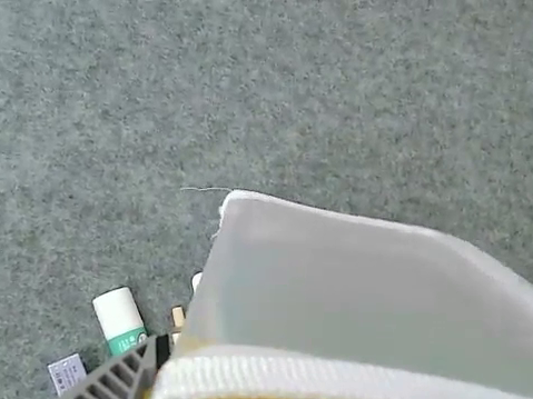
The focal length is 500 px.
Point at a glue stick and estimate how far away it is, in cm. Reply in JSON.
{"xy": [118, 320], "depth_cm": 24.3}
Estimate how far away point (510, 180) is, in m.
0.331
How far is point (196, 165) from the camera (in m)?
0.288
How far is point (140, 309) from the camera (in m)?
0.262
